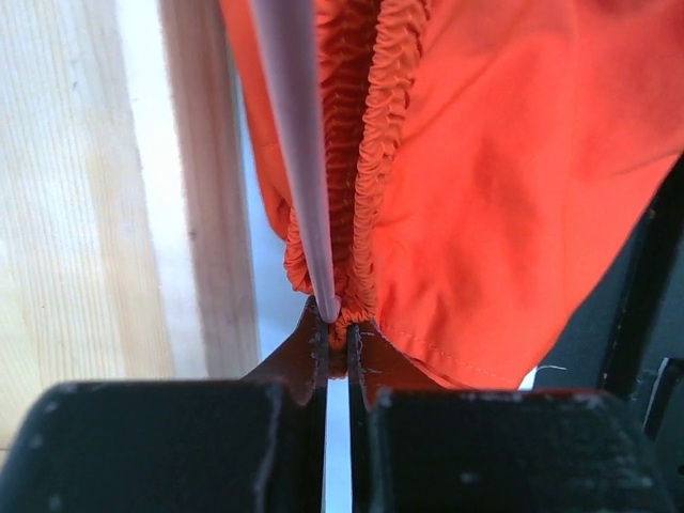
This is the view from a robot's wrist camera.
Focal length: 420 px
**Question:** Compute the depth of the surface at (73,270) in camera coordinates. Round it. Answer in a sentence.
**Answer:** It's 22 cm away.

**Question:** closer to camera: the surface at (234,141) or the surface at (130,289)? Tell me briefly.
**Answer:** The surface at (234,141).

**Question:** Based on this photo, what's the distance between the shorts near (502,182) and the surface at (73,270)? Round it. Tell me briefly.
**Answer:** Roughly 22 cm.

